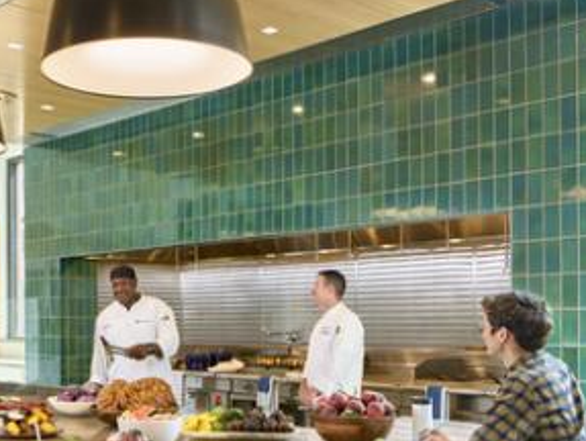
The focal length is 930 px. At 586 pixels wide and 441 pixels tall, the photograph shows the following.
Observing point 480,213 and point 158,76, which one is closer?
point 158,76

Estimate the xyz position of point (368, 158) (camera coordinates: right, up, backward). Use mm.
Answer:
(468, 381, -5945)

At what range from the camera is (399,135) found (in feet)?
18.9

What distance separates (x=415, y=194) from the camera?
18.5 feet

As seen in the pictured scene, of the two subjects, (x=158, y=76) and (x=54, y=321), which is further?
(x=54, y=321)

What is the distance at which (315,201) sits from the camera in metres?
6.27

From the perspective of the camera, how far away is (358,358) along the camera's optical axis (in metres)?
5.40

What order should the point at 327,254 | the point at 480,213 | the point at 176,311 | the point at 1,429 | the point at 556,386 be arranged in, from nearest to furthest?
the point at 556,386 < the point at 1,429 < the point at 480,213 < the point at 327,254 < the point at 176,311

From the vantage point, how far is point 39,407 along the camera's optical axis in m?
3.84

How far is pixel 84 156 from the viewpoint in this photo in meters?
8.49

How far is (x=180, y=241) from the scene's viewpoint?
735 centimetres

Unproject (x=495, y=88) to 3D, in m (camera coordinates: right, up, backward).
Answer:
(1.10, 0.71, -5.29)

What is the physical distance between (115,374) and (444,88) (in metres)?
2.85

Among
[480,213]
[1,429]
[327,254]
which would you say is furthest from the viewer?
[327,254]

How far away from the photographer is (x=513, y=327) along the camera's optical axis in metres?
2.95

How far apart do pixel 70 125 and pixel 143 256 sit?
1.33m

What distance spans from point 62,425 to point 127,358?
90.4 inches

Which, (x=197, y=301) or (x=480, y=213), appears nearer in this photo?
(x=480, y=213)

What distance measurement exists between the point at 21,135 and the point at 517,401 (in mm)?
6290

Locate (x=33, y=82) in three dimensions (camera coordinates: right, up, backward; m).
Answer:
(-1.72, 0.90, -6.17)

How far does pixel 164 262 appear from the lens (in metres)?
7.97

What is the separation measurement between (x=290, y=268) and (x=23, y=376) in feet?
13.8

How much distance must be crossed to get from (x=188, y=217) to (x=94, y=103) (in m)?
1.18
